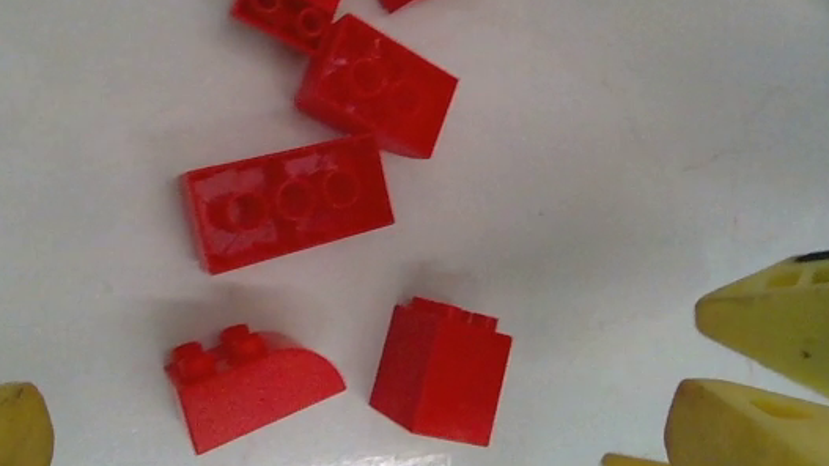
Would the centre of the photo get closer to the curved brick at (249, 384) if the curved brick at (249, 384) were nudged slightly rightward?
=> yes
Which side edge of the image, left or right, would the curved brick at (249, 384) reach first if pushed sideways along the shortest route out?
=> left
